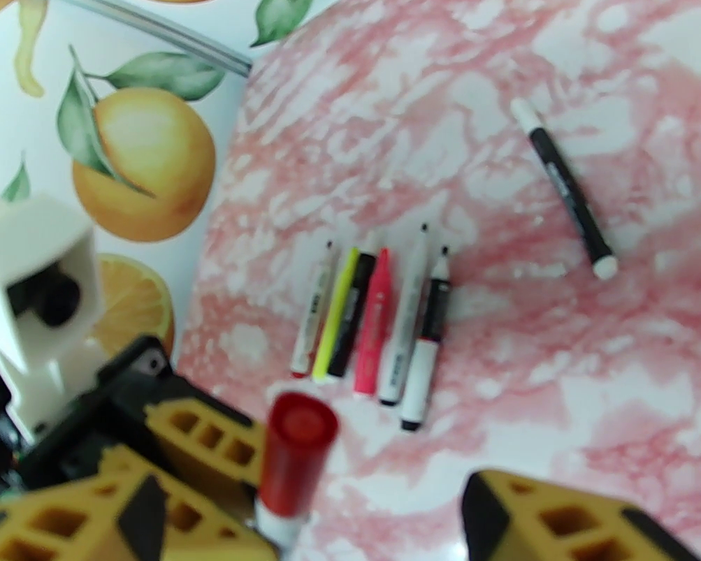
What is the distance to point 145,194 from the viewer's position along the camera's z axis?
0.724 metres

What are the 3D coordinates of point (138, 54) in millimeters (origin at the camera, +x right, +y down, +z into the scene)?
(-375, -407, 699)

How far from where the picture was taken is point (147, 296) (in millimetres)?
727

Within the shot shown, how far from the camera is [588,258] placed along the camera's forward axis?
25.1 centimetres

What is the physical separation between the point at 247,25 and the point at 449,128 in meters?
0.536

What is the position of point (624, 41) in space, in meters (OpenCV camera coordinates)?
(0.196, -0.164, 0.246)

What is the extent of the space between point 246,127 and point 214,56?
21.0 centimetres

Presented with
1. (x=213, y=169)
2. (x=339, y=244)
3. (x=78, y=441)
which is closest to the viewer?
(x=78, y=441)

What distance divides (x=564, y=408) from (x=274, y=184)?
444 mm

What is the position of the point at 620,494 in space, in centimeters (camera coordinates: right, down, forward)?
(14.8, 11.4, 19.5)

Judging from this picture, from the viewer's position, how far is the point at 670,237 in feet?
0.691

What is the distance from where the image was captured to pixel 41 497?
0.214ft

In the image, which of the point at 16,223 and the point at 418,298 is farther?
the point at 418,298

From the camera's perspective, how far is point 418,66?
41.4cm

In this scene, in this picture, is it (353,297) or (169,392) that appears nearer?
(169,392)

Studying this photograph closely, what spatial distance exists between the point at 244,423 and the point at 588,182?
0.790 feet

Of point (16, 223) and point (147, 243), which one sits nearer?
point (16, 223)

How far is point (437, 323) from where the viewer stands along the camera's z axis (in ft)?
1.027

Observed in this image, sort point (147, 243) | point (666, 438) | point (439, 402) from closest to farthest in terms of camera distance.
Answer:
point (666, 438) → point (439, 402) → point (147, 243)

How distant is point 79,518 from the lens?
0.216 feet

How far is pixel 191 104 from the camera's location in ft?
2.532

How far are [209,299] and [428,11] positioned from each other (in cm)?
46.8

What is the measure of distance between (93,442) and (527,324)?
9.58 inches
